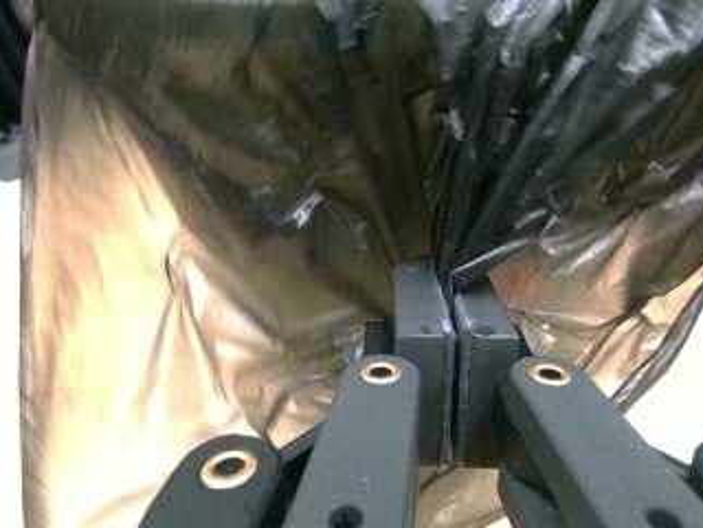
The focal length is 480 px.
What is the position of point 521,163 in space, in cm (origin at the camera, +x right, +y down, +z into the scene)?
(3.2, -1.9, 8.6)

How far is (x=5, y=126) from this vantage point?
2227 mm

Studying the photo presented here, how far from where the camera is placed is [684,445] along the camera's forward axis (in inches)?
7.99

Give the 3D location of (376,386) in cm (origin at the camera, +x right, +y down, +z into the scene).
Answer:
(0.4, 1.7, 6.7)

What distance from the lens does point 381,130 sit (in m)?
0.098

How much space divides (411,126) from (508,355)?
4.8cm

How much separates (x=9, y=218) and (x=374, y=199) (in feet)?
1.375

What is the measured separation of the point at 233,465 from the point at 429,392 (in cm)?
3.4

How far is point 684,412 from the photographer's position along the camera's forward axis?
0.214 metres

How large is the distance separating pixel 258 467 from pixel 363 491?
0.015 metres

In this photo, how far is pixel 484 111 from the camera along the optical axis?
8.6cm

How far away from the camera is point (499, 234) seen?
0.093 m

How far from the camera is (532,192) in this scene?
9.0cm

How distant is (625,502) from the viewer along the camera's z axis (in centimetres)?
4.8

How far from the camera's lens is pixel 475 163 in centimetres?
9.0

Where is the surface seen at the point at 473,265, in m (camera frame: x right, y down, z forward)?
(0.024, 0.000, 0.093)

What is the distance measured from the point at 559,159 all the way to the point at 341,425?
63 mm
